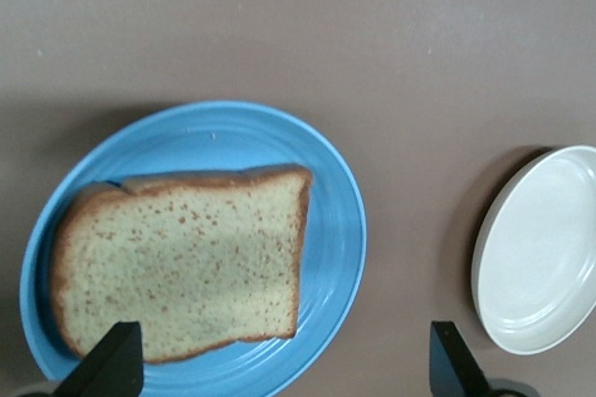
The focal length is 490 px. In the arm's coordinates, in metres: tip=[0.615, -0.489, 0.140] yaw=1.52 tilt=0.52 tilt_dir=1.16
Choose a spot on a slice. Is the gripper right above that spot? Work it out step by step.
Slice: pixel (190, 255)
Going straight down, the gripper lands at: (196, 213)
Gap right in the image: about -0.006 m
Gap up in the image: about -0.024 m
Image right, in the arm's axes = (cos(yaw), sin(yaw)) = (cos(1.52), sin(1.52)) = (0.051, 0.999)
Image up, in the arm's axes = (-sin(yaw), cos(yaw)) = (-0.999, 0.051)
Move = gap right * image right + gap up * image up = -0.006 * (0.051, 0.999) + (-0.024) * (-0.999, 0.051) = (0.024, -0.007) m
New position = tip + move = (0.615, -0.489) + (0.024, -0.007) = (0.639, -0.496) m
Distance to move = sqrt(0.024^2 + (-0.007)^2) = 0.025 m
Lined up (within 0.02 m)? 0.025 >= 0.02, so no
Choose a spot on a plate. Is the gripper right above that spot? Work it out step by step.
Plate: pixel (553, 229)
Going straight down, the gripper lands at: (196, 213)
Gap right in the image: about 0.338 m
Gap up in the image: about -0.099 m
Image right, in the arm's axes = (cos(yaw), sin(yaw)) = (cos(1.52), sin(1.52)) = (0.051, 0.999)
Image up, in the arm's axes = (-sin(yaw), cos(yaw)) = (-0.999, 0.051)
Move = gap right * image right + gap up * image up = 0.338 * (0.051, 0.999) + (-0.099) * (-0.999, 0.051) = (0.116, 0.333) m
New position = tip + move = (0.615, -0.489) + (0.116, 0.333) = (0.731, -0.156) m
Distance to move = sqrt(0.116^2 + 0.333^2) = 0.353 m
Lined up (within 0.02 m)? 0.353 >= 0.02, so no
